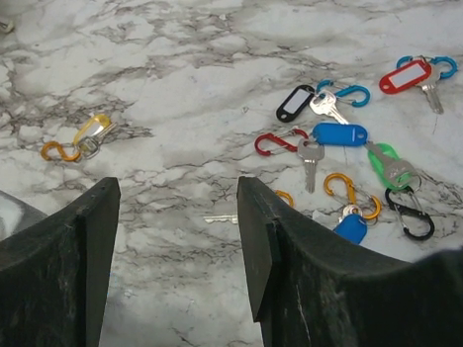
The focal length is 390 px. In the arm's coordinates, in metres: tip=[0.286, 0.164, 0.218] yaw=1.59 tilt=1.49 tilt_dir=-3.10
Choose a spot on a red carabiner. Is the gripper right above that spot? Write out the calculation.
Red carabiner: at (269, 136)
Where the gripper would land: (255, 299)
Offset right in the picture ≈ 0.030 m
Offset up in the picture ≈ 0.146 m
Picture right, in the arm's axes = (cos(yaw), sin(yaw)) = (cos(1.59), sin(1.59)) = (-0.019, 1.000)
Picture up, in the arm's axes = (-sin(yaw), cos(yaw)) = (-1.000, -0.019)
Move = offset right · picture right + offset up · picture up = 0.030 · (-0.019, 1.000) + 0.146 · (-1.000, -0.019) = (-0.147, 0.027) m
Target = tip + move = (0.286, 0.164) + (-0.147, 0.027) = (0.139, 0.191) m
Length of the move = √((-0.147)² + 0.027²) = 0.149 m
Lined up (within 0.02 m)? 0.149 ≥ 0.02, so no
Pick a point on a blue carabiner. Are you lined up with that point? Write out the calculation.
Blue carabiner: at (353, 89)
Where the gripper would land: (255, 299)
Offset right in the picture ≈ 0.119 m
Offset up in the picture ≈ 0.187 m
Picture right, in the arm's axes = (cos(yaw), sin(yaw)) = (cos(1.59), sin(1.59)) = (-0.019, 1.000)
Picture up, in the arm's axes = (-sin(yaw), cos(yaw)) = (-1.000, -0.019)
Move = offset right · picture right + offset up · picture up = 0.119 · (-0.019, 1.000) + 0.187 · (-1.000, -0.019) = (-0.189, 0.115) m
Target = tip + move = (0.286, 0.164) + (-0.189, 0.115) = (0.097, 0.279) m
Length of the move = √((-0.189)² + 0.115²) = 0.221 m
Lined up (within 0.02 m)? 0.221 ≥ 0.02, so no
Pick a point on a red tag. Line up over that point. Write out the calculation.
Red tag: at (416, 70)
Where the gripper would land: (255, 299)
Offset right in the picture ≈ 0.179 m
Offset up in the picture ≈ 0.192 m
Picture right, in the arm's axes = (cos(yaw), sin(yaw)) = (cos(1.59), sin(1.59)) = (-0.019, 1.000)
Picture up, in the arm's axes = (-sin(yaw), cos(yaw)) = (-1.000, -0.019)
Move = offset right · picture right + offset up · picture up = 0.179 · (-0.019, 1.000) + 0.192 · (-1.000, -0.019) = (-0.195, 0.175) m
Target = tip + move = (0.286, 0.164) + (-0.195, 0.175) = (0.091, 0.339) m
Length of the move = √((-0.195)² + 0.175²) = 0.262 m
Lined up to begin with (within 0.02 m)? 0.262 ≥ 0.02, so no
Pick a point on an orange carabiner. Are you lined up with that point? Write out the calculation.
Orange carabiner: at (49, 144)
Where the gripper would land: (255, 299)
Offset right in the picture ≈ -0.220 m
Offset up in the picture ≈ 0.185 m
Picture right, in the arm's axes = (cos(yaw), sin(yaw)) = (cos(1.59), sin(1.59)) = (-0.019, 1.000)
Picture up, in the arm's axes = (-sin(yaw), cos(yaw)) = (-1.000, -0.019)
Move = offset right · picture right + offset up · picture up = -0.220 · (-0.019, 1.000) + 0.185 · (-1.000, -0.019) = (-0.181, -0.224) m
Target = tip + move = (0.286, 0.164) + (-0.181, -0.224) = (0.105, -0.060) m
Length of the move = √((-0.181)² + (-0.224)²) = 0.288 m
Lined up (within 0.02 m)? 0.288 ≥ 0.02, so no
